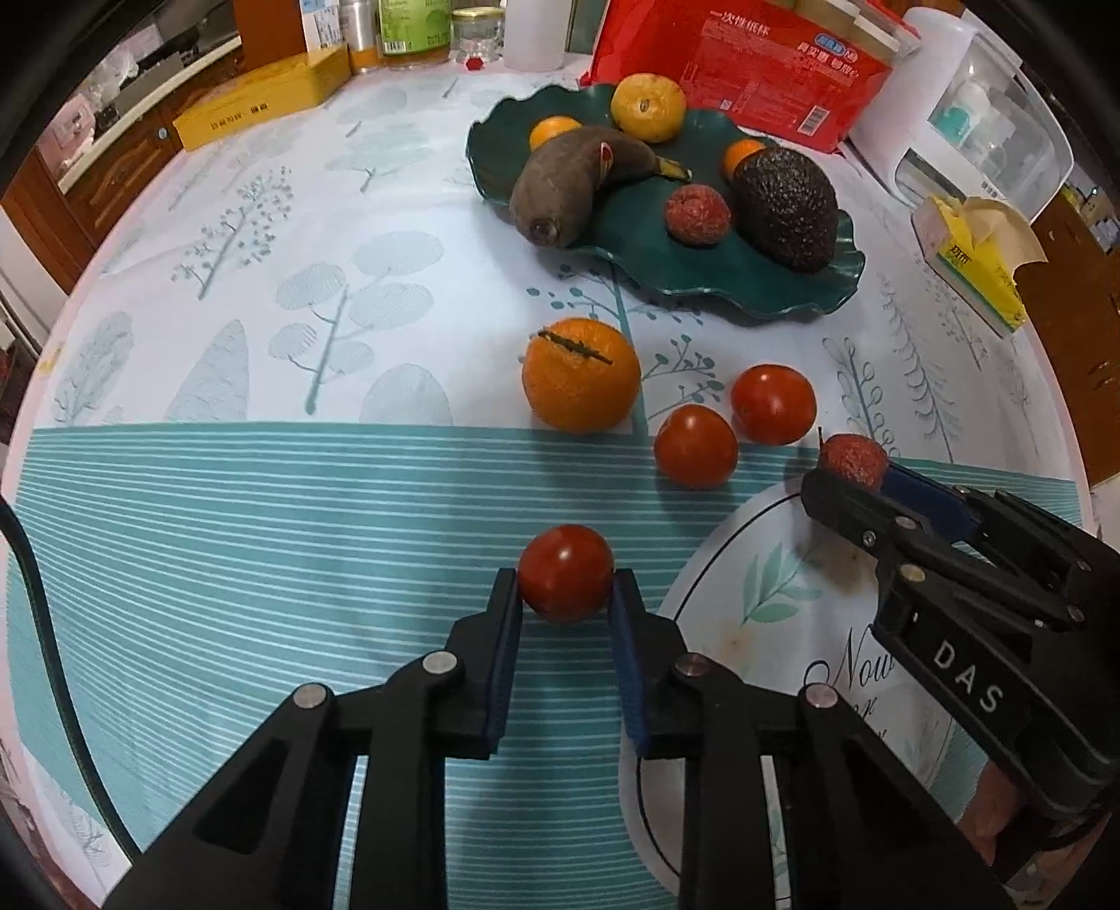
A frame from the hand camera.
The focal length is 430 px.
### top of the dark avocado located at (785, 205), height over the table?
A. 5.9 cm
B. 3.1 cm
A

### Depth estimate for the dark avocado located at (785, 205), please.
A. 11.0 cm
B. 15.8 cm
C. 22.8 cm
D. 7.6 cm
B

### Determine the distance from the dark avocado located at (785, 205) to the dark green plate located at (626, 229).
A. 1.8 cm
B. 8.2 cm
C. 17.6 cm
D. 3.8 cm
B

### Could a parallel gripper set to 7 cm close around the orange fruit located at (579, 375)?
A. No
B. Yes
B

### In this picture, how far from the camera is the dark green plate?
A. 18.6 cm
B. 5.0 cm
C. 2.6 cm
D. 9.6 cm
A

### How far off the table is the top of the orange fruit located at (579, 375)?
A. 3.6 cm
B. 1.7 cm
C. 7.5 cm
A

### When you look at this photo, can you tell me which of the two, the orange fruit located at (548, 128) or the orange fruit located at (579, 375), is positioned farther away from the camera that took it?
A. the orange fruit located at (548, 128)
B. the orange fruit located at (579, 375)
A

